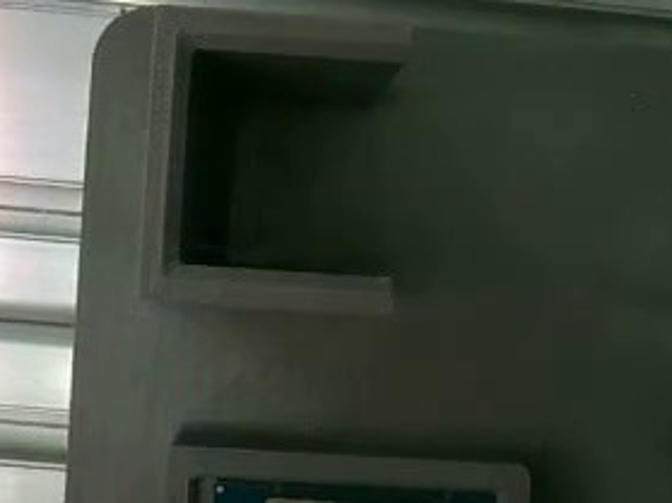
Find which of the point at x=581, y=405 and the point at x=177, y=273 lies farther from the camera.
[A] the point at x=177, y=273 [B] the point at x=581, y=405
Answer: B
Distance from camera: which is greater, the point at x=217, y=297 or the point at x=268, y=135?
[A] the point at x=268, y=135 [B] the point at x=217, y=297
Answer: A
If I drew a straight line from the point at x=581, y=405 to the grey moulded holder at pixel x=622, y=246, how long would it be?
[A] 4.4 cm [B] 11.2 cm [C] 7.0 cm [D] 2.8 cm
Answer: D
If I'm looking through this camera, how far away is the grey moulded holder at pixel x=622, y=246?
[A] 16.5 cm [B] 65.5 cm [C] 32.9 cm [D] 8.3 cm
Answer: A
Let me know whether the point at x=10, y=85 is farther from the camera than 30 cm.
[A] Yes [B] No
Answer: B
